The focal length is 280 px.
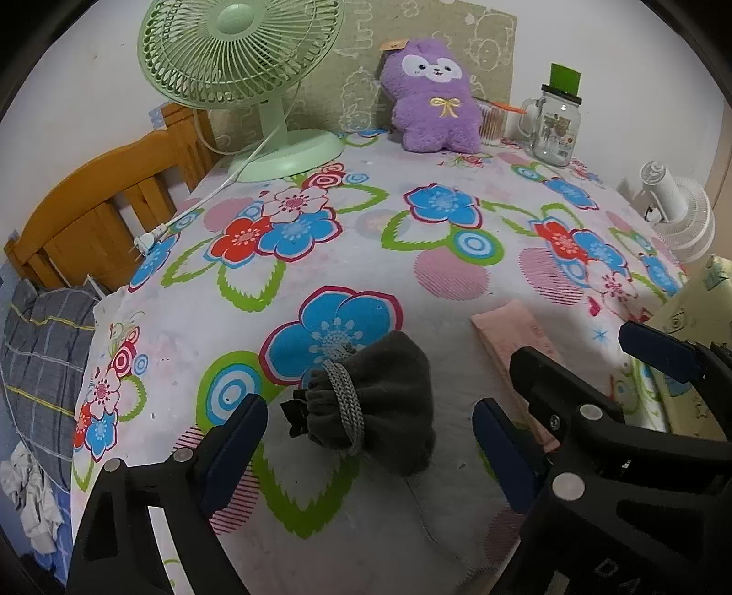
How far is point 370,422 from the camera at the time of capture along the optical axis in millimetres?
101

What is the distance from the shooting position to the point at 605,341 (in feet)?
0.496

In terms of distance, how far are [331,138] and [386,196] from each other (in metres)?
0.173

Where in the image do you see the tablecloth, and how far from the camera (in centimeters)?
[366, 256], 20.7 centimeters

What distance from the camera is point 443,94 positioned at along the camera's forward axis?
0.286 m

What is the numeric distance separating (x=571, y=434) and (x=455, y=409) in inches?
3.34

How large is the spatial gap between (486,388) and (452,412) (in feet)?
0.078

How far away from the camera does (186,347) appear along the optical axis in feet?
0.532

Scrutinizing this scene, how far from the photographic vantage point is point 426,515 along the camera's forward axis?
105 millimetres

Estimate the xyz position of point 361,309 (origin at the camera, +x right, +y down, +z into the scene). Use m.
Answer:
(-0.005, -0.006, 0.176)

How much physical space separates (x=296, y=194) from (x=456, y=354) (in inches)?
9.28

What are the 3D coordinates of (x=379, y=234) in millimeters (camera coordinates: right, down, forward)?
(8, -70, 223)

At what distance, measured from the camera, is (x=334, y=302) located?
7.12 inches

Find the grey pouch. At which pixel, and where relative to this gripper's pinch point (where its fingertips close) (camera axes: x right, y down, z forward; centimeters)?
(378, 403), offset (0.4, -0.3, -2.6)

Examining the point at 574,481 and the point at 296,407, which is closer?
the point at 574,481

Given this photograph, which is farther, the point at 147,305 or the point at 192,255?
the point at 192,255

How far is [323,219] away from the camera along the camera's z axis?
0.241 meters

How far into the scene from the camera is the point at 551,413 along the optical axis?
68 millimetres

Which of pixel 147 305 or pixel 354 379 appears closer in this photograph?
pixel 354 379
